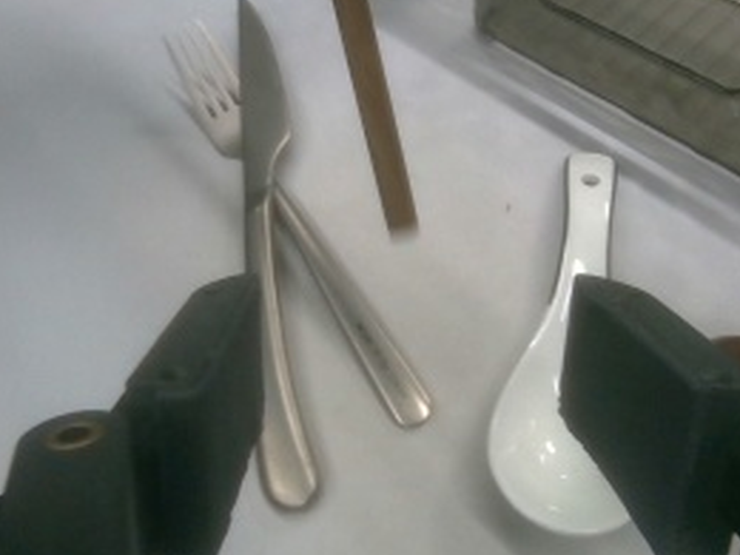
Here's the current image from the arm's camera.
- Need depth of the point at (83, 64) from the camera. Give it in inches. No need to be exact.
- 12 inches
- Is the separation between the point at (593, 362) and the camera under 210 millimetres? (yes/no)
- yes
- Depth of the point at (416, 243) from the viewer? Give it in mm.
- 222 millimetres
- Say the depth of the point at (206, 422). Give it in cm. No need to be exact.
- 7 centimetres
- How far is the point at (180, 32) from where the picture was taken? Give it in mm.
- 297 millimetres
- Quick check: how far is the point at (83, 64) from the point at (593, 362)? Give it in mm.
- 294 millimetres
